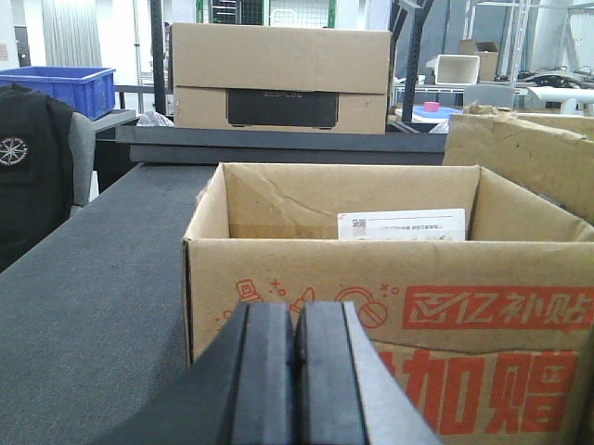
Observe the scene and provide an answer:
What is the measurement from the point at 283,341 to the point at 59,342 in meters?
0.37

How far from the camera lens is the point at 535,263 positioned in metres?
0.22

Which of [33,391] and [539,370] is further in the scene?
[33,391]

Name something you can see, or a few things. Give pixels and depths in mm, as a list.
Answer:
- open red-printed box [390, 279]: 217 mm

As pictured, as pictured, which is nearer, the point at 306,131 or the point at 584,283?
the point at 584,283

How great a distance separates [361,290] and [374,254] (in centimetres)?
1.9

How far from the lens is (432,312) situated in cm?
22.3

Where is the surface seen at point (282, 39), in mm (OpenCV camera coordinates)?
(-6, -353, 1003)

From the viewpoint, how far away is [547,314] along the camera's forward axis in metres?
0.23

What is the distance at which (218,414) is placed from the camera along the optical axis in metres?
0.07

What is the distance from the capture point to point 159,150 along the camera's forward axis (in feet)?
3.27

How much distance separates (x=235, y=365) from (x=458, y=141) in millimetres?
404

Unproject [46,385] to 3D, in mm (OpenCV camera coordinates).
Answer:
(-176, 136, 340)

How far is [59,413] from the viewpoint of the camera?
31.4cm

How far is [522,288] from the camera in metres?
0.22

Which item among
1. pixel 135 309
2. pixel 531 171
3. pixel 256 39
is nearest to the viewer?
pixel 531 171

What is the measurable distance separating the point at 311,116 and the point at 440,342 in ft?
2.86

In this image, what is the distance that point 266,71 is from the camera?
3.341 feet
